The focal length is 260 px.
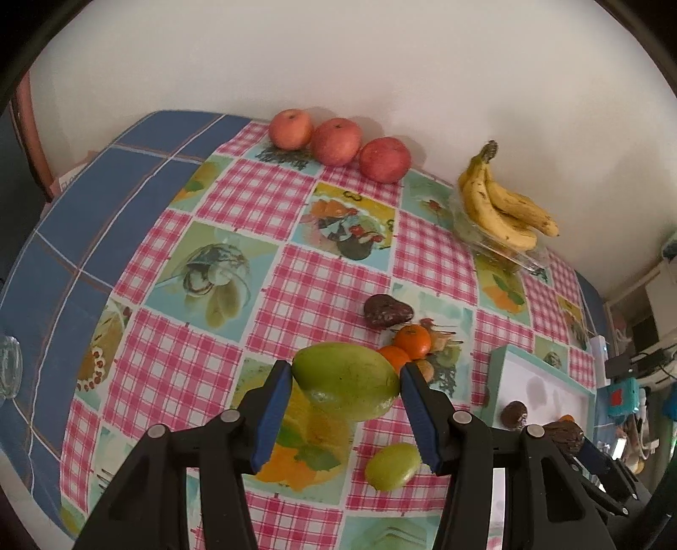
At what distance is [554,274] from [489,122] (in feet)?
1.12

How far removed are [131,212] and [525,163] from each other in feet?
2.09

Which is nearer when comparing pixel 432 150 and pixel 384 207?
pixel 384 207

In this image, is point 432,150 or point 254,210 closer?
point 254,210

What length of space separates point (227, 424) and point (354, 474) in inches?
7.31

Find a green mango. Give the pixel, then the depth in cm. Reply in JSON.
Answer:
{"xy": [345, 387], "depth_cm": 10.6}

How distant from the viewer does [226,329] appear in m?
0.23

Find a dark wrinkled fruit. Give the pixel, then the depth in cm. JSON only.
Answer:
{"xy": [387, 312], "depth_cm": 24.5}

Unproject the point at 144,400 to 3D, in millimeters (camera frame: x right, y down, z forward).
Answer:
(-182, 94, 174)

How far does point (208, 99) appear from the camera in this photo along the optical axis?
355mm

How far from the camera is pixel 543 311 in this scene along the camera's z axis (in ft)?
1.15

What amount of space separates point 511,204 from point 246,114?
0.50 meters

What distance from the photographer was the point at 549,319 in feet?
1.14

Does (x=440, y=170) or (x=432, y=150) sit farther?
(x=440, y=170)

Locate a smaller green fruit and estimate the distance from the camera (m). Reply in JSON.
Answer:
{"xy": [392, 466], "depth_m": 0.178}

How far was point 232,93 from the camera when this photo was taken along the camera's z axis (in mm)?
347

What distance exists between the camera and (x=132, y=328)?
19.7 cm

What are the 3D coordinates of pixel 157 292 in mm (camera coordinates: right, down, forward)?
(-193, -6, 220)

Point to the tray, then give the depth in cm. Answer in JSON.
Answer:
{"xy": [546, 383], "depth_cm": 29.4}

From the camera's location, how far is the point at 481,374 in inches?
10.89

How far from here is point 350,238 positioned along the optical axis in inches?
11.99

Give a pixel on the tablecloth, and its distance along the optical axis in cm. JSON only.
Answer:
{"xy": [203, 360], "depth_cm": 20.8}
